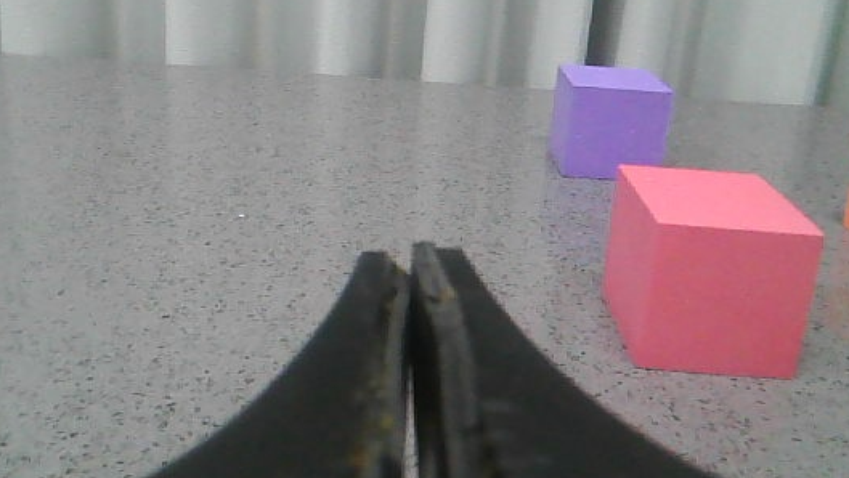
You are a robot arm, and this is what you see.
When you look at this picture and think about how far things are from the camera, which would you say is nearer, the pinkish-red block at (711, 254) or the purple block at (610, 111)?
pinkish-red block
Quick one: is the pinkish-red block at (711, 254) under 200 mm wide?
Yes
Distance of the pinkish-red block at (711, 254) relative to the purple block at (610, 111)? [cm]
20.1
